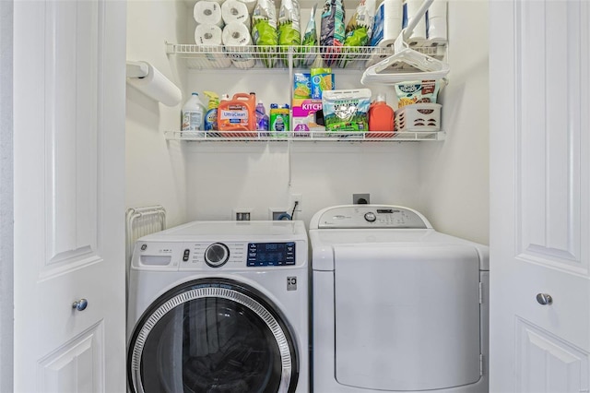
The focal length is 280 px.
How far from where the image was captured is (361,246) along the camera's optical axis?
1.14m

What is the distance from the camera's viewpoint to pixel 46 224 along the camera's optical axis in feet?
2.02

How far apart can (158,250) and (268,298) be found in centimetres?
48

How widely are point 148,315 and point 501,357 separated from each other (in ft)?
4.01

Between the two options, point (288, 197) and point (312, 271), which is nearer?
point (312, 271)

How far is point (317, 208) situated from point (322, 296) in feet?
3.00

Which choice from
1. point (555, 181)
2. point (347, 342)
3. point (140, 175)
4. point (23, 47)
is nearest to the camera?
point (23, 47)

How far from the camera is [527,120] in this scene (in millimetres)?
773

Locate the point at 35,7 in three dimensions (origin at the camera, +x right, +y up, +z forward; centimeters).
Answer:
(-53, 39, 58)

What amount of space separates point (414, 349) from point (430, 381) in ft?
0.46

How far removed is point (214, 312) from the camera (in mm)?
1109

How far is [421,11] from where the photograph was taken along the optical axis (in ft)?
3.98

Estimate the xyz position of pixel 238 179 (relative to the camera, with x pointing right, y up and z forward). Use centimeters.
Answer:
(-39, 12, 196)

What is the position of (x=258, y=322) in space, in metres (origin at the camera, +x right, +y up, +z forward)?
(-0.14, -0.49, 1.10)

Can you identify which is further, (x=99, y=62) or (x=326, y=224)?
(x=326, y=224)

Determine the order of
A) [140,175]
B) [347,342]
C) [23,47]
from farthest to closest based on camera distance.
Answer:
[140,175] > [347,342] > [23,47]

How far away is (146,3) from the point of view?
139cm

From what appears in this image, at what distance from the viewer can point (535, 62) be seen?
2.46ft

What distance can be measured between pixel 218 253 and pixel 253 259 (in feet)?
0.47

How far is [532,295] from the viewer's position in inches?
30.0

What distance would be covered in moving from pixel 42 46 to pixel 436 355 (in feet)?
4.99

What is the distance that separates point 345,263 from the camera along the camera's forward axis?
110 centimetres
